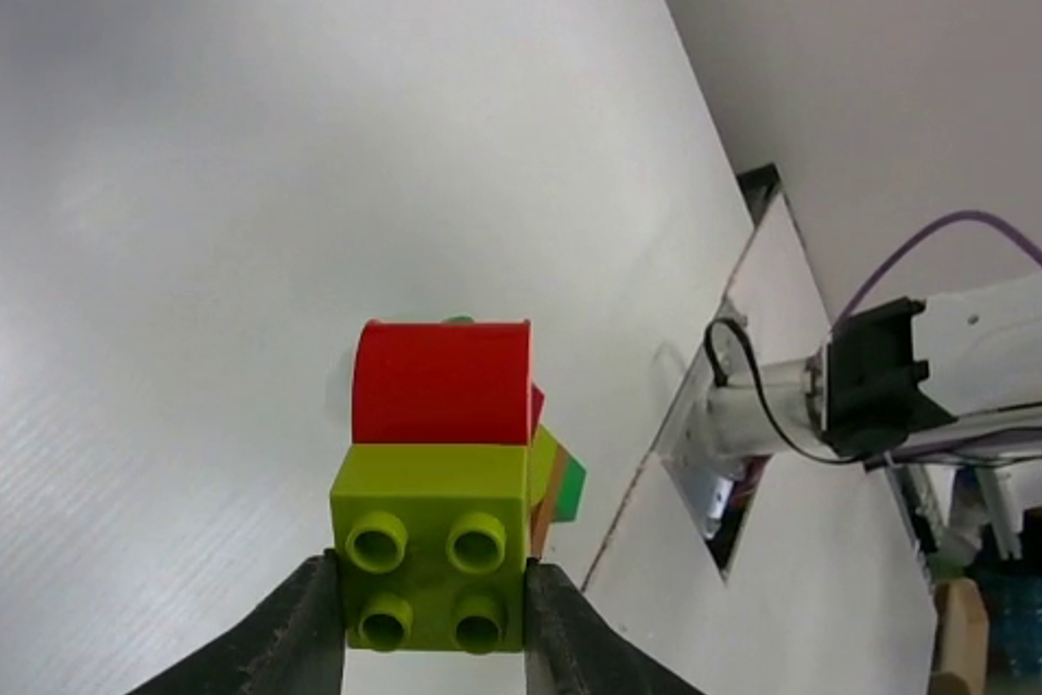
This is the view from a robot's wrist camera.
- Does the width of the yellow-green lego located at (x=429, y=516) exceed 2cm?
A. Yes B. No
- A
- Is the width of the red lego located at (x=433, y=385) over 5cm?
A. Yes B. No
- B
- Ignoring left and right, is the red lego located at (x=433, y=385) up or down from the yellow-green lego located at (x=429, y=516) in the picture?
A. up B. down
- A
